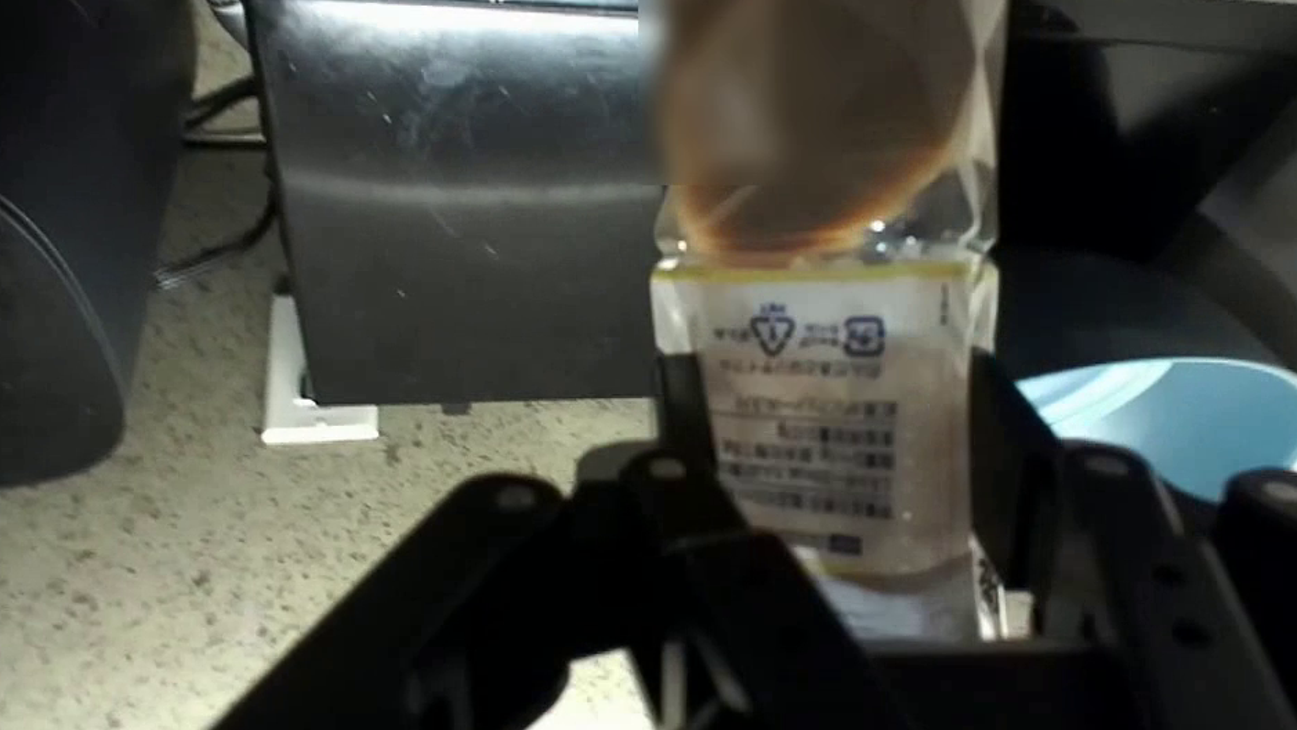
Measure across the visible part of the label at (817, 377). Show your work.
Real span ≈ 4.6 cm
Edge pixels: (816, 270), (821, 561)
Span in pixels = √((821 - 816)² + (561 - 270)²) = 291 px
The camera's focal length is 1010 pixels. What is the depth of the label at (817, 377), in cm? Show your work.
Distance from the camera = focal length · real span / span in pixels = 1010 · 4.6 / 291 = 16.0 cm
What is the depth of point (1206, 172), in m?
0.53
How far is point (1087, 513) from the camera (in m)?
0.12
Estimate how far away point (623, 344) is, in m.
0.59
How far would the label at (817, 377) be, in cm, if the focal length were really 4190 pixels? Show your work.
Distance from the camera = focal length · real span / span in pixels = 4190 · 4.6 / 291 = 66.2 cm
